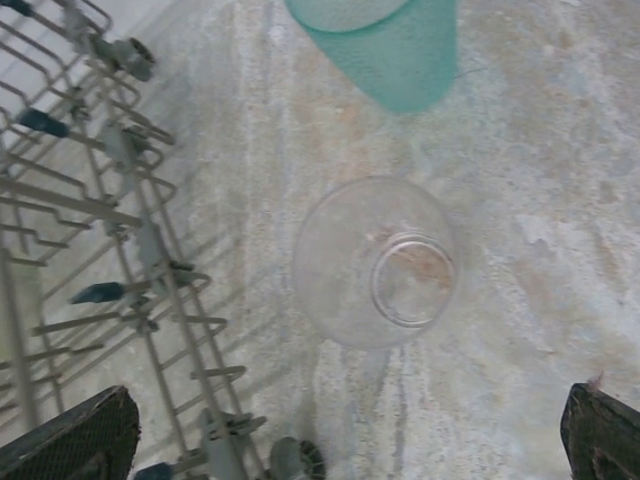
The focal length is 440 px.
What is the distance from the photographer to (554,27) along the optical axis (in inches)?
9.70

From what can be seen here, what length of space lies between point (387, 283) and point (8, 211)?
387 mm

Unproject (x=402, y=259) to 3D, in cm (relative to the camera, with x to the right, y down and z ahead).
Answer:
(4.8, 1.2, 25.6)

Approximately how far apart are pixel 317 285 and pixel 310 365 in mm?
49

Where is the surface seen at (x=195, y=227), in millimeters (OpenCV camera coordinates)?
(-91, -9, 330)

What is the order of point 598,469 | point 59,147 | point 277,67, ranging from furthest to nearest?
1. point 59,147
2. point 277,67
3. point 598,469

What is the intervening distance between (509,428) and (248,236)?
0.197m

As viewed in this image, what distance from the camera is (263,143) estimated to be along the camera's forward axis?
319 millimetres

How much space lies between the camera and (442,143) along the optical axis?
261 millimetres

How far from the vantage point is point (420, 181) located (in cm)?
26.1

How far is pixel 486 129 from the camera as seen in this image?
25.1cm

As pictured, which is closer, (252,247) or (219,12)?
(252,247)

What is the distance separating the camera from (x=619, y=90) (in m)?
0.225

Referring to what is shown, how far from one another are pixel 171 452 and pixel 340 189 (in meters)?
0.209

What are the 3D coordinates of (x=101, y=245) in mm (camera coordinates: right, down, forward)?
(-179, 4, 368)

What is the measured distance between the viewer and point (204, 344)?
0.304m

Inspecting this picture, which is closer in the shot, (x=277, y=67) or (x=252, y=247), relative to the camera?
(x=252, y=247)

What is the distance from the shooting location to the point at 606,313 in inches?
8.11

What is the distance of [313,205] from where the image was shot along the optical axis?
0.290 metres

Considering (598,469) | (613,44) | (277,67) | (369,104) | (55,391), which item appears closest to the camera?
(598,469)

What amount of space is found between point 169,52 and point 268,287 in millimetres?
233

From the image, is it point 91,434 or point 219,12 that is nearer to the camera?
point 91,434

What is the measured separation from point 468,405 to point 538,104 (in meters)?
0.169
